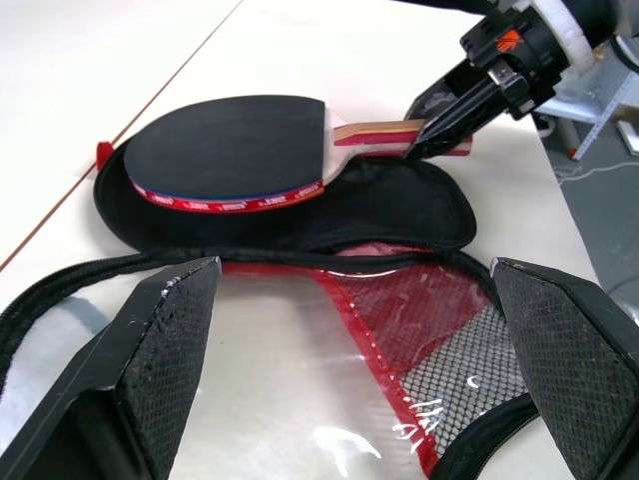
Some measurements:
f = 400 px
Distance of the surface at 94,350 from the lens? It's roughly 60 mm from the lens.
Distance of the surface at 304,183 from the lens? It's roughly 236 mm from the lens.
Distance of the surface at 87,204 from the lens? It's roughly 259 mm from the lens.
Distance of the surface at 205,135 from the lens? It's roughly 271 mm from the lens.
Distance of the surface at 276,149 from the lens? It's roughly 259 mm from the lens.
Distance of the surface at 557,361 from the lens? It's roughly 74 mm from the lens.
